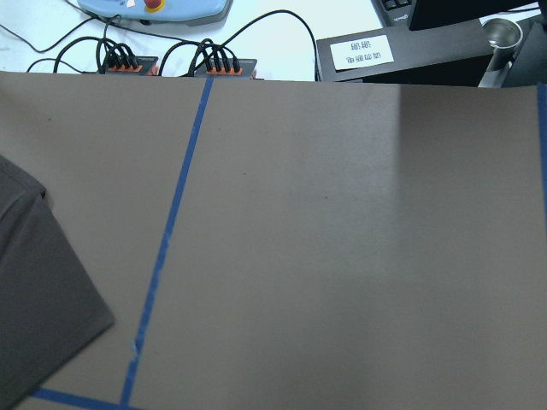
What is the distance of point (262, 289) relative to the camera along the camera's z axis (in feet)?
1.349

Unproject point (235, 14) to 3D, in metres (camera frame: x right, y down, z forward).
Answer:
(-0.071, -0.343, 0.713)

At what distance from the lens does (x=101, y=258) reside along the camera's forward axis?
45.0 centimetres

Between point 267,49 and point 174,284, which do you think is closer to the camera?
point 174,284

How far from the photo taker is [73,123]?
53.3 centimetres

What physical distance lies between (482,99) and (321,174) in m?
0.209

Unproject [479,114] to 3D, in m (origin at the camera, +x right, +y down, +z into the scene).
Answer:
(0.235, -0.102, 0.455)

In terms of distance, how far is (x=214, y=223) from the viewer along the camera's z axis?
0.448 metres

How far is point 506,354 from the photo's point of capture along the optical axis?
357 millimetres

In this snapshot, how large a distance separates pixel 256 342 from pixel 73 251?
24.0 centimetres

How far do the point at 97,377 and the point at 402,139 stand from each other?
0.415 meters

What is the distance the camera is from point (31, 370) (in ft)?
1.347

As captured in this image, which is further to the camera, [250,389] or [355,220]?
[355,220]

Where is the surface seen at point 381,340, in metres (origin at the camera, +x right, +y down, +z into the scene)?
(0.102, 0.130, 0.376)

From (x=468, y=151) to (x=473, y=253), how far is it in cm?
11.7

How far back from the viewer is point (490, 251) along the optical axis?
0.394m

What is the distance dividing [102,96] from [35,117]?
98 millimetres

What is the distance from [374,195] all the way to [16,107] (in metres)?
0.509

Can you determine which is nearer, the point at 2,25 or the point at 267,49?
the point at 267,49

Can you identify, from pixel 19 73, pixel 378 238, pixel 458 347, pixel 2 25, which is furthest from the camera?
pixel 2 25

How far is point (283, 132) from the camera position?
483 millimetres

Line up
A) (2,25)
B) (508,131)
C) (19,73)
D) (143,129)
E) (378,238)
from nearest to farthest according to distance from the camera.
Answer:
(378,238), (508,131), (143,129), (19,73), (2,25)

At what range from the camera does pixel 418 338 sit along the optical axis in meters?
0.372
